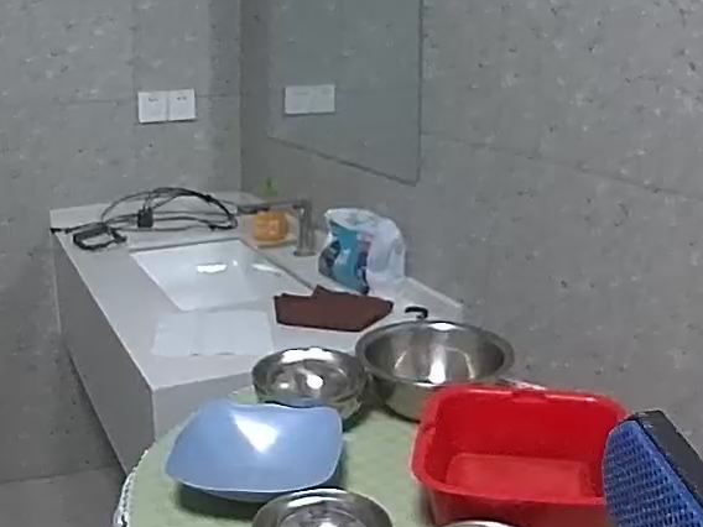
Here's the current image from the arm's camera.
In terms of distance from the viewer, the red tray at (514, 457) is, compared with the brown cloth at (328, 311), closer.
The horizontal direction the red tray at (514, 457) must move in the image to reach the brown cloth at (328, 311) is left.
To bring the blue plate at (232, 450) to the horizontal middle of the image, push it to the right.
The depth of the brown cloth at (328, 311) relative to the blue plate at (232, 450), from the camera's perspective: farther.
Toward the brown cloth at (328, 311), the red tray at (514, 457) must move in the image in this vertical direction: up.
